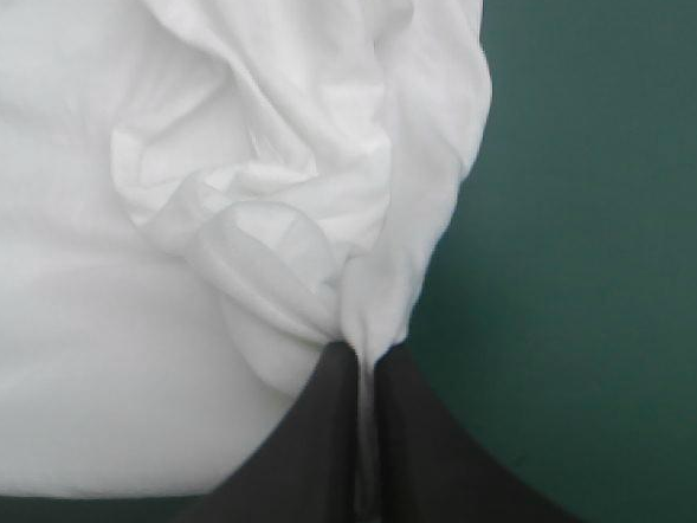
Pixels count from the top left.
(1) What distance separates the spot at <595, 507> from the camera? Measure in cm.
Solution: about 24.0 centimeters
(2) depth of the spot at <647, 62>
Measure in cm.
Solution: about 22.4 centimeters
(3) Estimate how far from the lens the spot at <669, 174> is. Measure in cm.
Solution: about 22.6 centimeters
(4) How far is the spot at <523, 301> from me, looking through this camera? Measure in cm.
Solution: about 23.6 centimeters
